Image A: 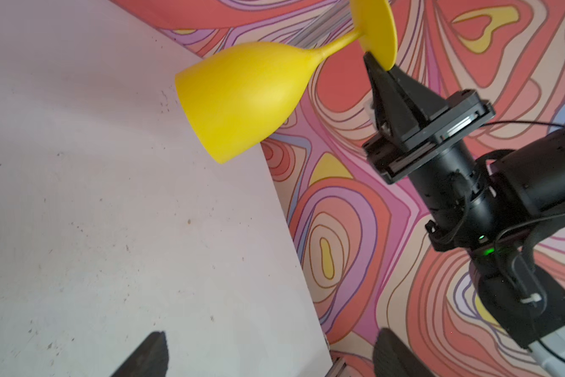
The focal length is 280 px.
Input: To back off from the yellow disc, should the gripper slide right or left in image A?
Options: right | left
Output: left
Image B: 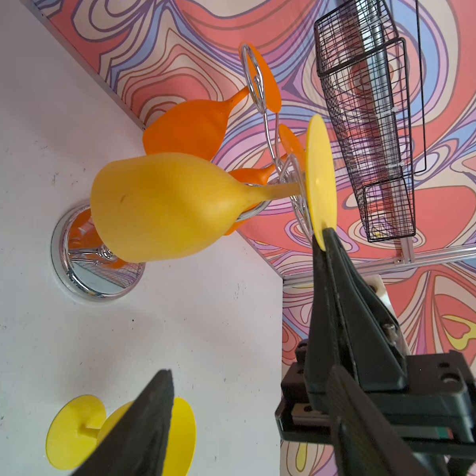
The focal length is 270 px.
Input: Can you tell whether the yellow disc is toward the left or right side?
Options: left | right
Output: right
